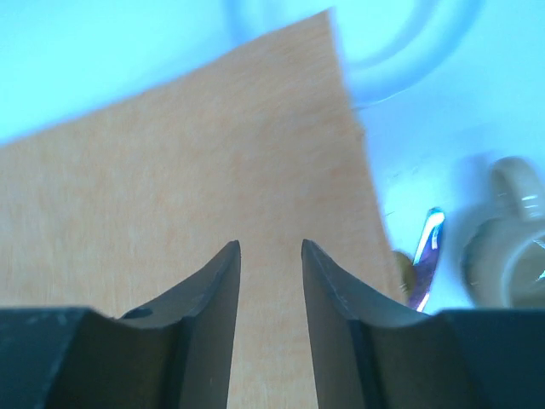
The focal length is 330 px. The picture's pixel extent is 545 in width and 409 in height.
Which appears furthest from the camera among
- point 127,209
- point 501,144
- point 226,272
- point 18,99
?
point 18,99

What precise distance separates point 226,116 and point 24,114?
0.262 metres

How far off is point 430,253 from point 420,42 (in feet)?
0.579

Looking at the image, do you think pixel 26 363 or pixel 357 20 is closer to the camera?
pixel 26 363

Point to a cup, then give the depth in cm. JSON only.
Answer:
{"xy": [511, 251], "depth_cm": 21.4}

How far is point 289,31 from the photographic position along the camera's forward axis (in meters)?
0.294

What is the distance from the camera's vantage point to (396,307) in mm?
76

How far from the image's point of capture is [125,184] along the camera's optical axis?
13.15 inches

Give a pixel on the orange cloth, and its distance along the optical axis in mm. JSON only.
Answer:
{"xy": [213, 187], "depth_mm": 322}

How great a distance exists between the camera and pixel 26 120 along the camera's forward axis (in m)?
0.383

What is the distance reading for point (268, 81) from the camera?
296mm

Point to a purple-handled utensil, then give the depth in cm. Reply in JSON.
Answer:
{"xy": [426, 247], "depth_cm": 29.4}

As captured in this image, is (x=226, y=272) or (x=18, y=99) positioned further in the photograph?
(x=18, y=99)

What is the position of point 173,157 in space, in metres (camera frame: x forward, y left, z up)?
(0.319, 0.096, 0.050)

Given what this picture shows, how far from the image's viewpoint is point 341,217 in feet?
0.984

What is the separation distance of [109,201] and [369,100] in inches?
10.76

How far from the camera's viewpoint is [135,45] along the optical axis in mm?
344

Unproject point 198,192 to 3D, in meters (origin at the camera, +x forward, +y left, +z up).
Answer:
(0.326, 0.073, 0.016)

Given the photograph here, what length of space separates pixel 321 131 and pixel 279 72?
0.065 metres

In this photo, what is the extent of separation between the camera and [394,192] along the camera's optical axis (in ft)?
0.974
